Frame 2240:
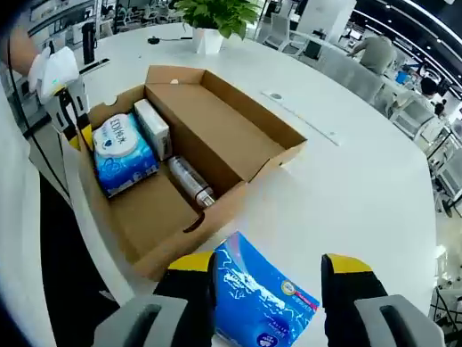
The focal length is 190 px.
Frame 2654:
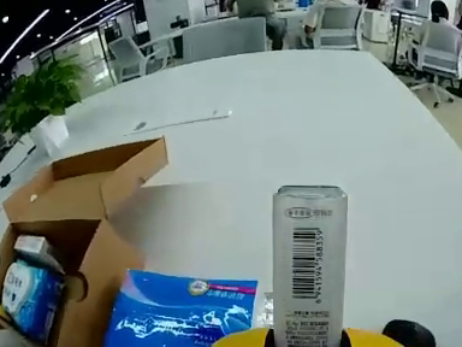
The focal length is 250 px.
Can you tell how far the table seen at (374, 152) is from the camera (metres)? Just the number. 0.356
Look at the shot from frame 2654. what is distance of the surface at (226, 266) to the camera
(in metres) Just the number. 0.266
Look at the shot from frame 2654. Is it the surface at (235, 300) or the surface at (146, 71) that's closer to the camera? surface at (235, 300)
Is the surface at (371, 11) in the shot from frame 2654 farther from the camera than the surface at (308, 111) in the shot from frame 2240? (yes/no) yes
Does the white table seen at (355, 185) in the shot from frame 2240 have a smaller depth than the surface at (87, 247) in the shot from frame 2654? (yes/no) no
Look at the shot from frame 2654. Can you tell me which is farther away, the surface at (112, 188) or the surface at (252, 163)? surface at (252, 163)
